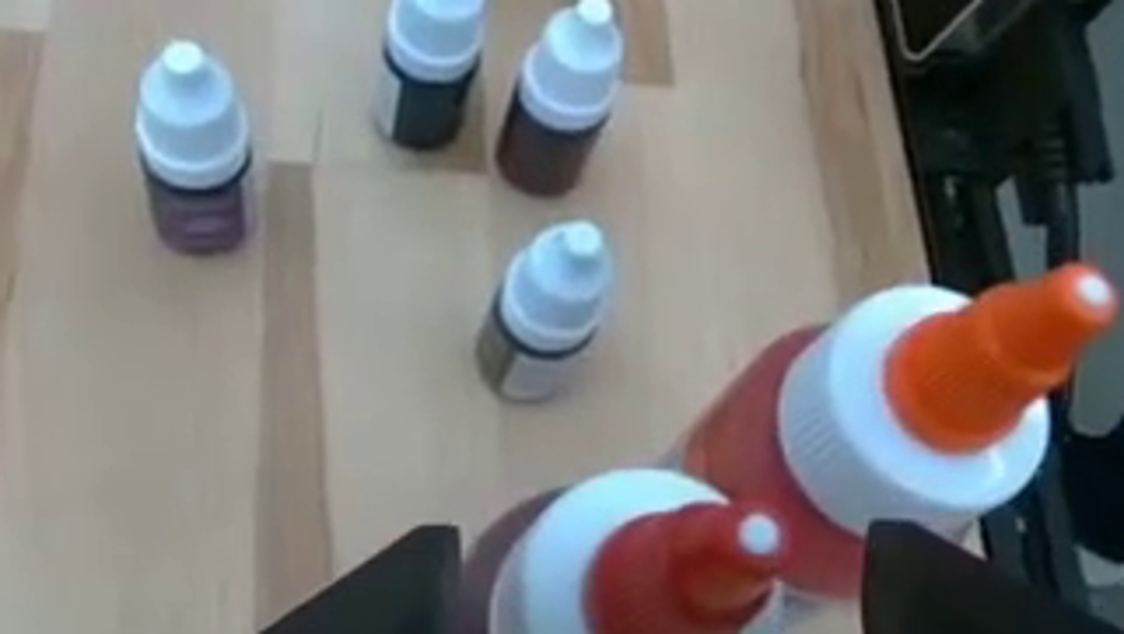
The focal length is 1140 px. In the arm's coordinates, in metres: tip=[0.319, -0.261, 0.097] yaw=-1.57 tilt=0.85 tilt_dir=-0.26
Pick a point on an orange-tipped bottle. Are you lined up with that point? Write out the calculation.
Orange-tipped bottle: pixel (877, 422)
Where the gripper would land if lowered straight down: (672, 578)
Offset right in the picture ≈ 0.023 m
Offset up in the picture ≈ 0.018 m
Picture right, in the arm's axes = (cos(yaw), sin(yaw)) = (cos(-1.57), sin(-1.57)) = (0.001, -1.000)
Picture up, in the arm's axes = (-sin(yaw), cos(yaw)) = (1.000, 0.001)
Move = offset right · picture right + offset up · picture up = 0.023 · (0.001, -1.000) + 0.018 · (1.000, 0.001) = (0.018, -0.023) m
Goal = tip + move = (0.319, -0.261) + (0.018, -0.023) = (0.337, -0.284) m
Length of the move = √(0.018² + (-0.023)²) = 0.029 m
Lined up (within 0.02 m)? 0.029 ≥ 0.02, so no
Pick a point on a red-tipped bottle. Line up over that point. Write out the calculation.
Red-tipped bottle: pixel (618, 593)
Where the gripper would land if lowered straight down: (672, 578)
Offset right in the picture ≈ -0.008 m
Offset up in the picture ≈ -0.005 m
Picture right, in the arm's axes = (cos(yaw), sin(yaw)) = (cos(-1.57), sin(-1.57)) = (0.001, -1.000)
Picture up, in the arm's axes = (-sin(yaw), cos(yaw)) = (1.000, 0.001)
Move = offset right · picture right + offset up · picture up = -0.008 · (0.001, -1.000) + (-0.005) · (1.000, 0.001) = (-0.005, 0.008) m
Goal = tip + move = (0.319, -0.261) + (-0.005, 0.008) = (0.314, -0.253) m
Length of the move = √((-0.005)² + 0.008²) = 0.009 m
Already lined up (within 0.02 m)? 0.009 < 0.02, so yes
